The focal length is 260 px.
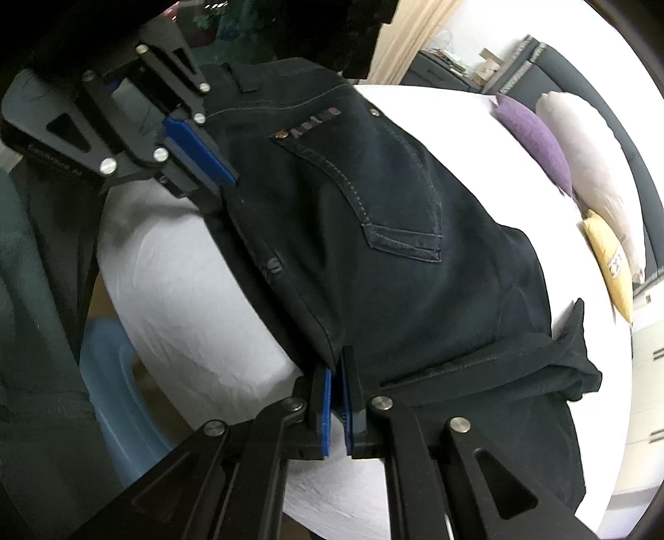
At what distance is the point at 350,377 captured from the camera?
0.293ft

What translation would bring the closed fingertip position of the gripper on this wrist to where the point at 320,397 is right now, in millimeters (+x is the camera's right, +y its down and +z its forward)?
(-5, 2, -48)

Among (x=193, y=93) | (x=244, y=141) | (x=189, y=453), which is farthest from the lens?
(x=244, y=141)

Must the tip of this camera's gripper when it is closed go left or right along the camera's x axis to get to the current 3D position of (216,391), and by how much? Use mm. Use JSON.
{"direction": "left", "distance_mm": 52}

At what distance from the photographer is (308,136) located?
15.6 cm

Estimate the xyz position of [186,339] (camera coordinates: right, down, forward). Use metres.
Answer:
(-0.066, 0.025, 0.100)

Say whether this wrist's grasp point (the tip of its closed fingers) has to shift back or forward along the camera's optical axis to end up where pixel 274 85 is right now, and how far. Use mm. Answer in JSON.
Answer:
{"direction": "forward", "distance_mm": 41}

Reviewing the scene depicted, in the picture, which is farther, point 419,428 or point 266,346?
point 266,346

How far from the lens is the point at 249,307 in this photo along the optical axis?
11.3 centimetres

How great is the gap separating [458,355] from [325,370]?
0.09 meters

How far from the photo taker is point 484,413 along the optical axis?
135 mm

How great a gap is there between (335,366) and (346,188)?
101 mm

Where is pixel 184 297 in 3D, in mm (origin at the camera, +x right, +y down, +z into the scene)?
(-69, 6, 106)

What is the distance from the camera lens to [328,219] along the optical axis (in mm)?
134

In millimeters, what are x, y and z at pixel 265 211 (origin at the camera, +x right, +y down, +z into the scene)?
(-36, -39, 132)

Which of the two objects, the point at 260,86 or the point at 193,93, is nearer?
the point at 193,93

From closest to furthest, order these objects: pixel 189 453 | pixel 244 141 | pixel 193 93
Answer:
pixel 189 453, pixel 193 93, pixel 244 141

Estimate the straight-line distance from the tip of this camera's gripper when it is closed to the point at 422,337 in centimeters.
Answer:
4.9

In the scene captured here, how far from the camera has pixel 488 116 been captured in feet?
1.53

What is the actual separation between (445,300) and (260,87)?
22.6 cm

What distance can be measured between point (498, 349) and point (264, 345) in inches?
5.98

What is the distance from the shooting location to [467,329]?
14.3cm

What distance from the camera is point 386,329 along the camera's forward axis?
12.9 centimetres

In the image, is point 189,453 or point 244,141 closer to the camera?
point 189,453

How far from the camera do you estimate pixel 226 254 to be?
0.388 feet

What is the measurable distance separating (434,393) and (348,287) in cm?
7.7
